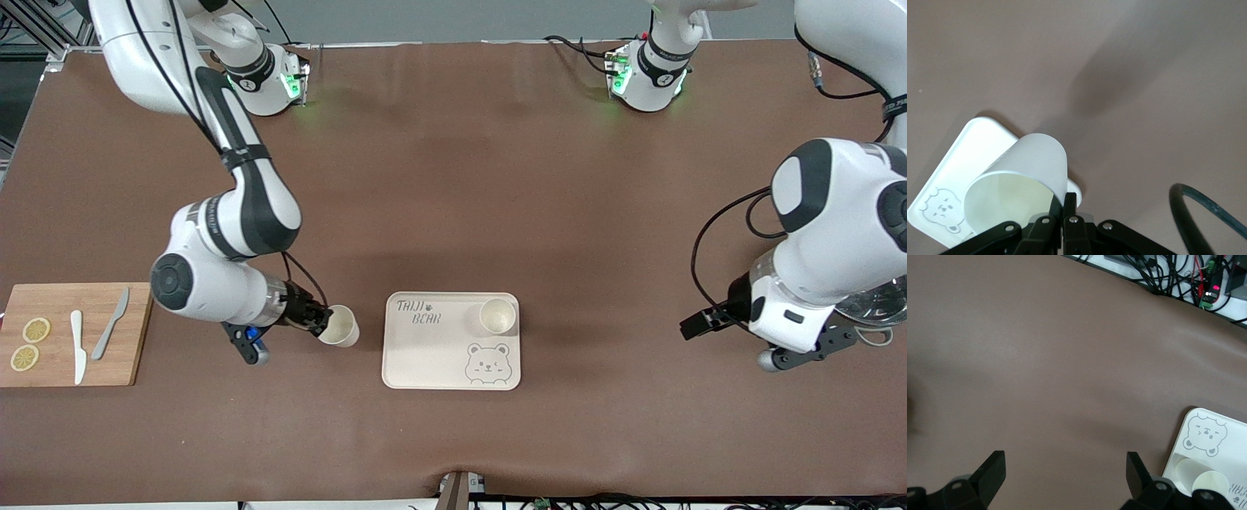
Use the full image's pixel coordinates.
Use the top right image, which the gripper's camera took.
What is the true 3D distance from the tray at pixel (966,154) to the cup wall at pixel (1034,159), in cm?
~24.5cm

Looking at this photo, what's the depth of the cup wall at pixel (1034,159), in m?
It's 0.151m away.

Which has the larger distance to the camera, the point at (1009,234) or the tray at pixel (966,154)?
I'd go with the tray at pixel (966,154).

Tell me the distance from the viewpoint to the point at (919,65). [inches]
Depth: 11.6in.

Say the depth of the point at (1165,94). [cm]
The camera is 27.2cm from the point at (1165,94).

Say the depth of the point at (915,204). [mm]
Approximately 397mm.

